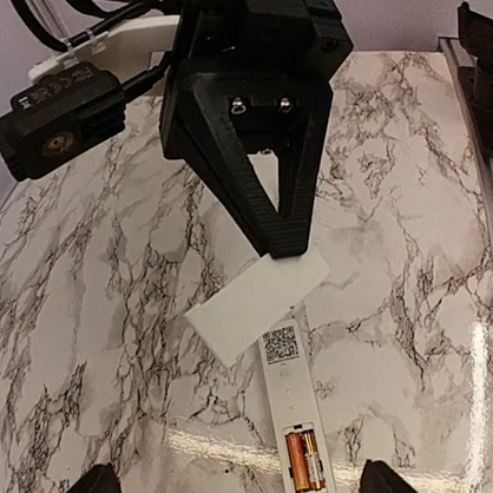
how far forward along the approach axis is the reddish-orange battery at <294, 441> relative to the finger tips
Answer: The along-axis distance from the fingertips to the reddish-orange battery at <294, 441> works out to 13.7 centimeters.
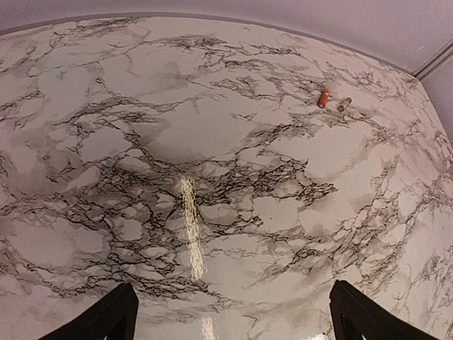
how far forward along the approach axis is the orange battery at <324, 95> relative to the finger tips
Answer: The along-axis distance from the fingertips to the orange battery at <324, 95> works out to 30.7 centimeters.
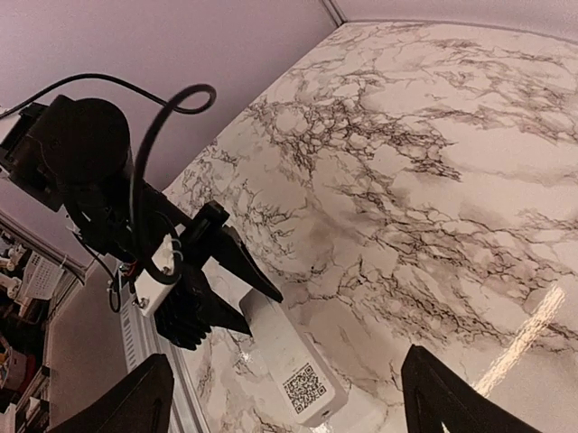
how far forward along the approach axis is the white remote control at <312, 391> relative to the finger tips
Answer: The along-axis distance from the fingertips to the white remote control at <312, 391> works out to 3.8 centimeters.
